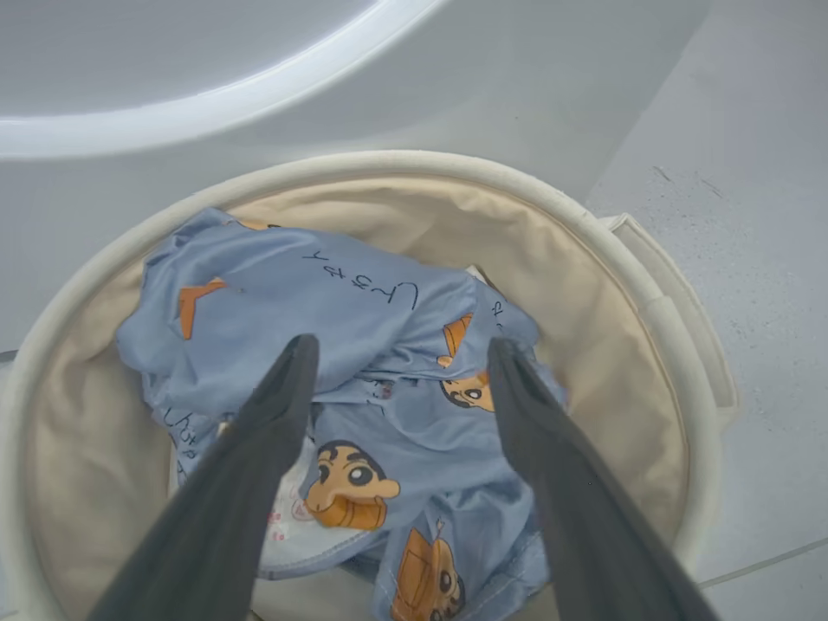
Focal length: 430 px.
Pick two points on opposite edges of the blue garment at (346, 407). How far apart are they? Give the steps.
Physical size ≈ 15.5 cm
Edge pixels: (296, 574), (392, 254)
Size in pixels = √((392 − 296)² + (574 − 254)²) = 334 px
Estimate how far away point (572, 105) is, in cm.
24.0
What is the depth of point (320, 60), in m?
0.193
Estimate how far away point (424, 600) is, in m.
0.187
